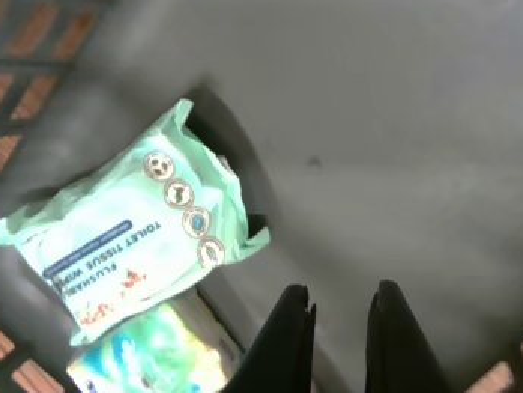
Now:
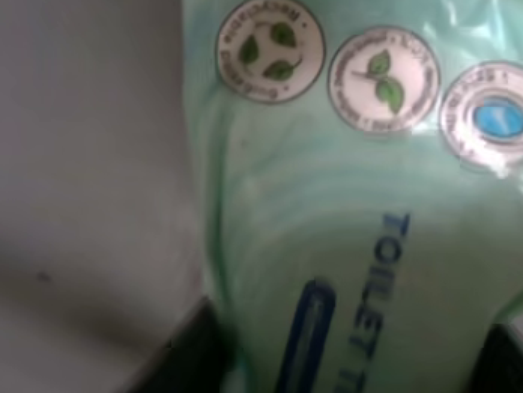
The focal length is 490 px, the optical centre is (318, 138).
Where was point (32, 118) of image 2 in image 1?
[220, 55]
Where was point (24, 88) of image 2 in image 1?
[222, 42]
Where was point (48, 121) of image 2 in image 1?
[227, 59]
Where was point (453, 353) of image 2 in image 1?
on the gripper
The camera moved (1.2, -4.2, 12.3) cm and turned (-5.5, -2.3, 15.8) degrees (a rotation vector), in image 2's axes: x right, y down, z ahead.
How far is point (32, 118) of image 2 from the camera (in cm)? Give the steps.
In image 1: (220, 55)
Lens distortion: small
Without the rotation = (220, 55) rotated by (5.5, 2.3, -15.8) degrees = (213, 35)
Parallax in x = 213 − 32 = 181 px
Pixels from centre = 213 − 318 = -105 px
Depth = (focal length × move right − pixels from centre × move ahead) / parallax = (490 × 1.2 − (-105) × 12.3) / 181 = (588 − (-1291.5)) / 181 = 1879.5 / 181 = 10.4 cm
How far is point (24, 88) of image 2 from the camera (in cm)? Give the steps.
In image 1: (222, 42)
Lens distortion: small
Without the rotation = (222, 42) rotated by (5.5, 2.3, -15.8) degrees = (211, 21)
Parallax in x = 211 − 24 = 187 px
Pixels from centre = 211 − 318 = -107 px
Depth = (focal length × move right − pixels from centre × move ahead) / parallax = (490 × 1.2 − (-107) × 12.3) / 187 = (588 − (-1316.1)) / 187 = 1904.1 / 187 = 10.2 cm
